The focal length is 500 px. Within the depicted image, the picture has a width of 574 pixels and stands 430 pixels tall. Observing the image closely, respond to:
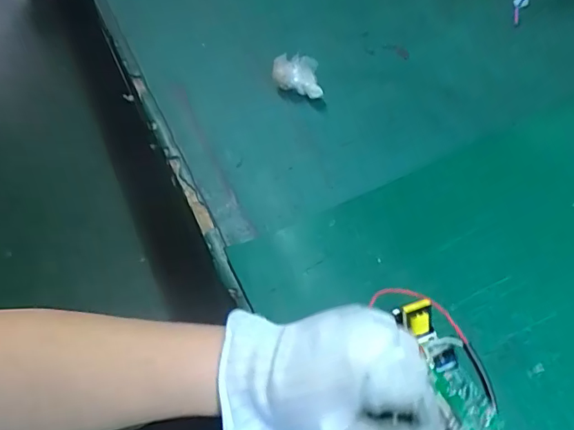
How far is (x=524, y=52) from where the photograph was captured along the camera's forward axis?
28.16 inches

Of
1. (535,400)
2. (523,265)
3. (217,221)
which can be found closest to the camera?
(535,400)

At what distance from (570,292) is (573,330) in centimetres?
3.9

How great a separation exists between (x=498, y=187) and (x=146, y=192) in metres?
1.50

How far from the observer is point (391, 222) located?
48.2 centimetres

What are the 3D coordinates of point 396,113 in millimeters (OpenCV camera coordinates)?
(136, -126, 611)

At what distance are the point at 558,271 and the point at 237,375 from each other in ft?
1.02

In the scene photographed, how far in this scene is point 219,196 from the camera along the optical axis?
0.53 m

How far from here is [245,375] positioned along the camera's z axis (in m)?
0.31

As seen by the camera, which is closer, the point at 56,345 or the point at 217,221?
the point at 56,345

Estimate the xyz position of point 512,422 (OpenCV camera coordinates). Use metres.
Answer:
(0.167, 0.154, 0.355)

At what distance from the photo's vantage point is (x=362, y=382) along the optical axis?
271 millimetres

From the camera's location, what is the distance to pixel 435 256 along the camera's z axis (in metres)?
0.46

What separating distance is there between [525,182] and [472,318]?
0.17 metres

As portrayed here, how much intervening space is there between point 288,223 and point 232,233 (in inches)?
2.17

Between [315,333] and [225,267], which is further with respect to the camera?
[225,267]

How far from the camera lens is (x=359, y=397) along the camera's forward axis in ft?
0.90

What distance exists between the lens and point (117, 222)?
1.90 metres

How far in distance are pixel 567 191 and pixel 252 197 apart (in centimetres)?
32.2

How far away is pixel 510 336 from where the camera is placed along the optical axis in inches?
15.78

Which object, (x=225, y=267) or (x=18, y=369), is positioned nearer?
(x=18, y=369)

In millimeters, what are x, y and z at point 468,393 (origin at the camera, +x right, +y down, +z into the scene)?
(128, 126, 341)

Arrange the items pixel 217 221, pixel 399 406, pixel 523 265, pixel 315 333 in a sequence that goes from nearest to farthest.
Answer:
1. pixel 399 406
2. pixel 315 333
3. pixel 523 265
4. pixel 217 221
